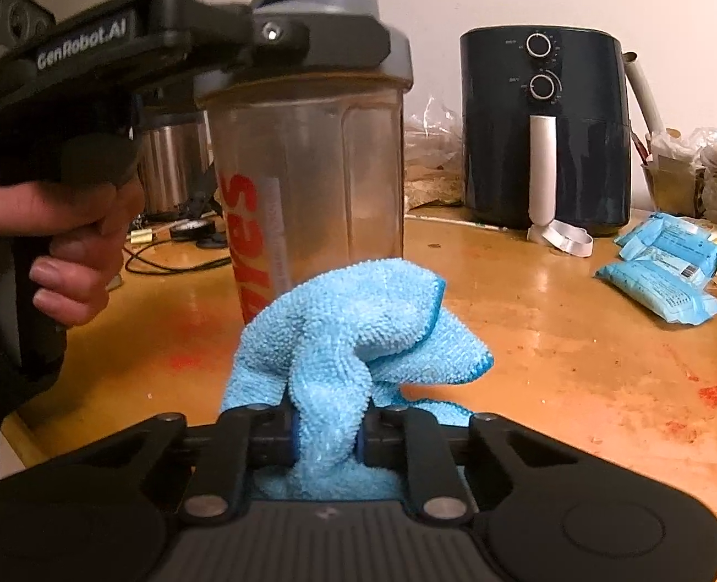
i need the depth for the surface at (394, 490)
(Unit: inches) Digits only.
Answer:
3.6
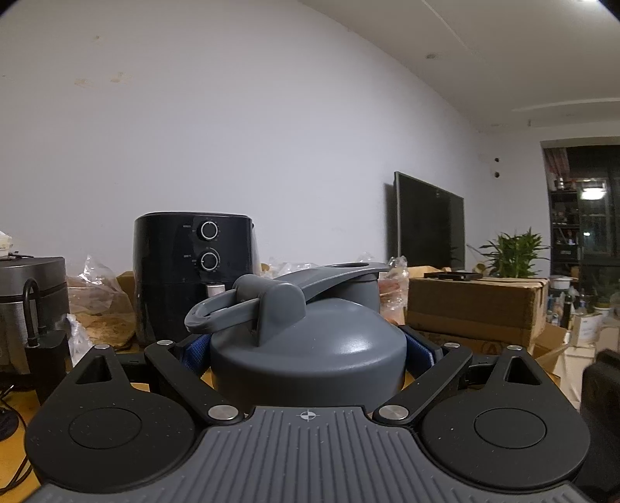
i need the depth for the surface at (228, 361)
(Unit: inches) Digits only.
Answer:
3.8
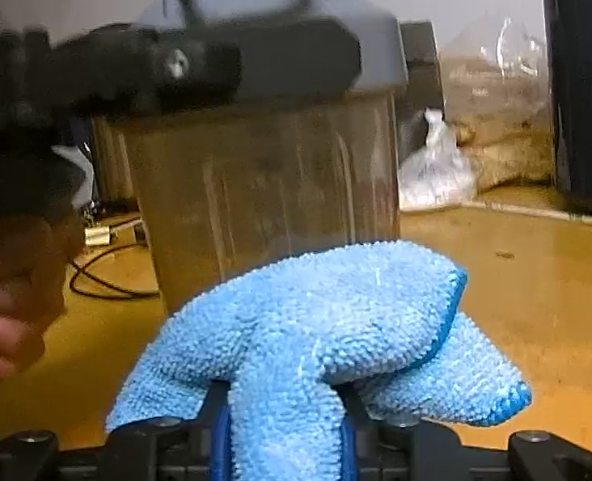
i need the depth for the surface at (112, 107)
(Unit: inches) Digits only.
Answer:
4.9
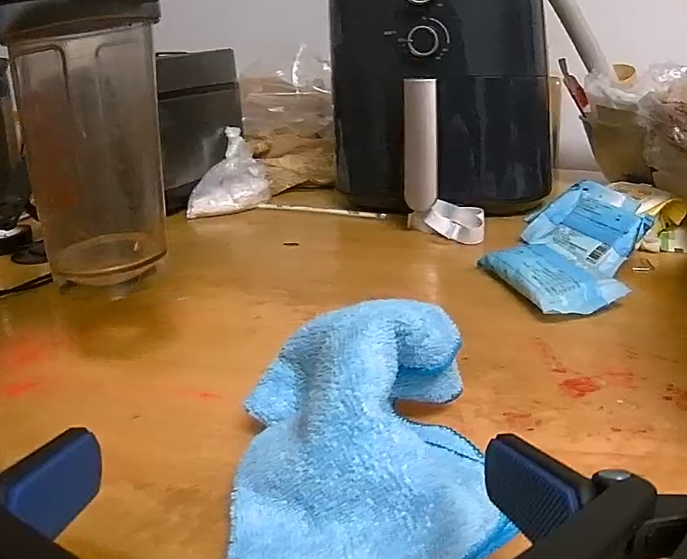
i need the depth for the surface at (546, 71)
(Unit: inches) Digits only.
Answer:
24.9
